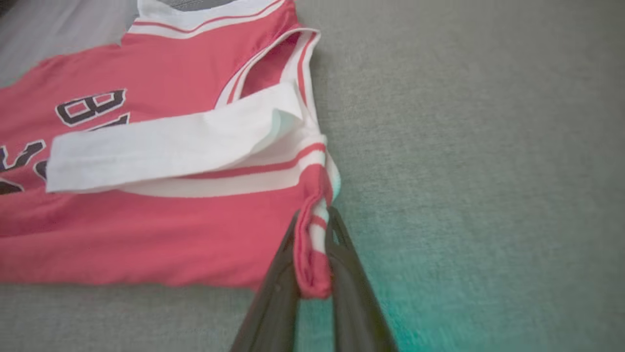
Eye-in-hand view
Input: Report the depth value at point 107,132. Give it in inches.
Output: 5.7 inches or so.
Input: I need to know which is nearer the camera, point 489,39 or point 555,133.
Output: That's point 555,133.
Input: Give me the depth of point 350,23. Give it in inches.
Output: Depth: 7.5 inches.
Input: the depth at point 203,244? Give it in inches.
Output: 4.6 inches or so.
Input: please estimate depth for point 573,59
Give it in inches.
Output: It's roughly 5.8 inches from the lens.
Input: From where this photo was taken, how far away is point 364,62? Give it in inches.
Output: The camera is 6.5 inches from point 364,62.
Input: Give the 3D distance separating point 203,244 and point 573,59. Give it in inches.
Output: The distance is about 10.1 inches.
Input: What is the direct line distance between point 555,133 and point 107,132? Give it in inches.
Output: Close to 10.3 inches.
